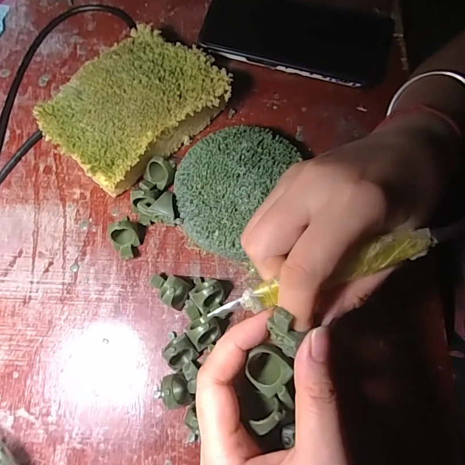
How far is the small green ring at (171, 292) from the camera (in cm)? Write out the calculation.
Edges: (150, 280), (187, 297)
Actual size ≈ 2.9 cm
Apparent size = √((187 − 150)² + (297 − 280)²) = 41 px
Focal length ≈ 370 px
Depth = focal length × actual size / apparent size = 370 × 2.9 / 41 = 26.2 cm
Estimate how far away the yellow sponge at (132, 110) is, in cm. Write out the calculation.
Edges: (72, 159), (199, 48)
Actual size ≈ 13.7 cm
Apparent size = √((199 − 72)² + (159 − 48)²) = 169 px
Depth = focal length × actual size / apparent size = 370 × 13.7 / 169 = 30.0 cm
